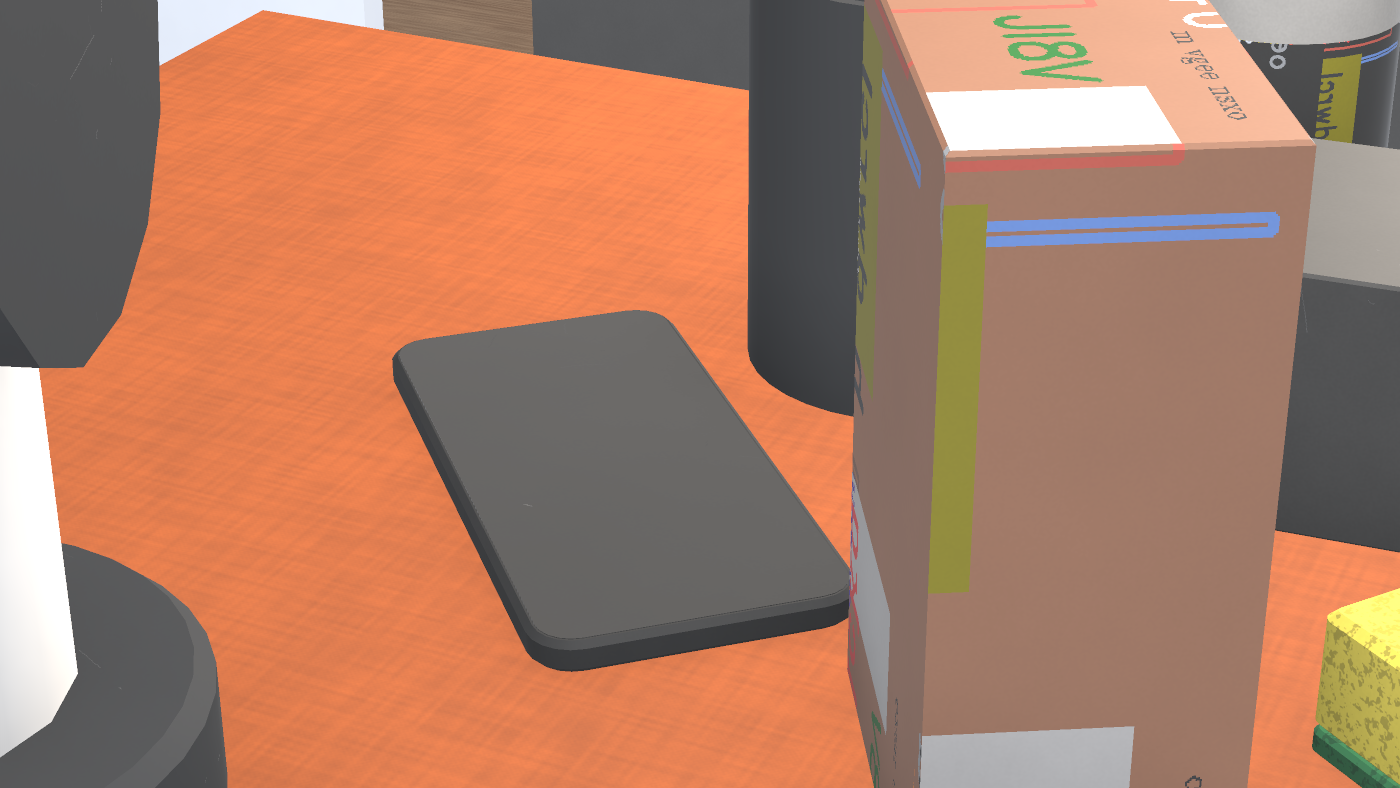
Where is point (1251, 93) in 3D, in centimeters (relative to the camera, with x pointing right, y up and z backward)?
(9.2, 5.0, -45.3)

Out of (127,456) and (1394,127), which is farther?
(1394,127)

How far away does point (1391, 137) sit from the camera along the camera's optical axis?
3.438 feet

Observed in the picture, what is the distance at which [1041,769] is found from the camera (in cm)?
48.6

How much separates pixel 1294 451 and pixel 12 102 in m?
0.325

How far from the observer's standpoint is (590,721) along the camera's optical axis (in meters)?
0.574

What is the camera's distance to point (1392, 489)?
0.628m

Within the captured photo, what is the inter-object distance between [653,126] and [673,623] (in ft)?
1.033

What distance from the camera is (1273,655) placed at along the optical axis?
59.6 cm

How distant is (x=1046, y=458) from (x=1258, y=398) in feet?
0.120

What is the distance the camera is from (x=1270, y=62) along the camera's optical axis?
0.695 meters

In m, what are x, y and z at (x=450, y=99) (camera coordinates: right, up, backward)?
(-0.083, 0.098, -0.900)

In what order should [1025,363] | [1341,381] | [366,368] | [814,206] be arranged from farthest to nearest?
[366,368] → [814,206] → [1341,381] → [1025,363]

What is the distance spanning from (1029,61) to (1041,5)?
0.030 m

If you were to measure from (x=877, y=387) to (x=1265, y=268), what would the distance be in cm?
10.0

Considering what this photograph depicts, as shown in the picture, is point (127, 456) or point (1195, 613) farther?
point (127, 456)

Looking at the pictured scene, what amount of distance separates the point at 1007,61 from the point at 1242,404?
0.071m

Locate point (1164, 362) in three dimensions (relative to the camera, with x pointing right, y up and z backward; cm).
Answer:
(7.7, 0.5, -45.0)

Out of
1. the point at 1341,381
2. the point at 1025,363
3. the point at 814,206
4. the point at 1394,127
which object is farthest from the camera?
the point at 1394,127

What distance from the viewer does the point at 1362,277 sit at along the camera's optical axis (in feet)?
2.007

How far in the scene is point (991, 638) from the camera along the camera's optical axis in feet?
1.550

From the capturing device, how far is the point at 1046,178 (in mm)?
433
